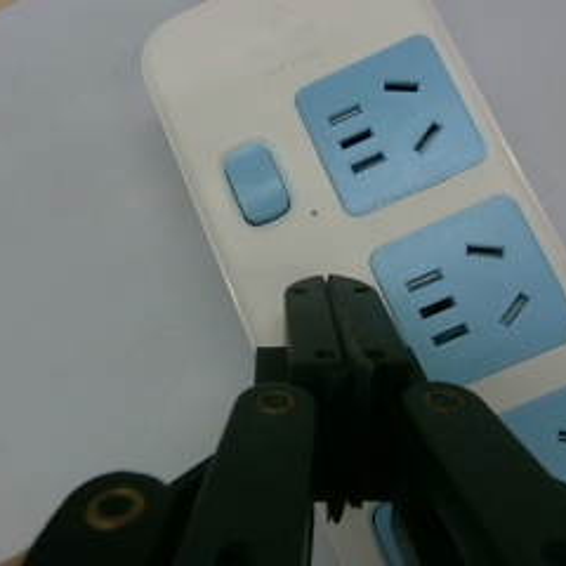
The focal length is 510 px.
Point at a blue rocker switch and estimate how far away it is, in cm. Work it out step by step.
Position in the image: (248, 166)
Edge pixels: (241, 149), (272, 218)
Apparent size = √((272 − 241)² + (218 − 149)²) = 76 px
Actual size ≈ 1.8 cm
Distance from the camera = focal length × actual size ÷ apparent size = 510 × 1.8 ÷ 76 = 12.1 cm
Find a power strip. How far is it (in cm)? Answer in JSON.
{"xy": [352, 175], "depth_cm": 11.5}
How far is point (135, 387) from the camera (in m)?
0.146
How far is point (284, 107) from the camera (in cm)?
11.9
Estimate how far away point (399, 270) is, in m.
0.111
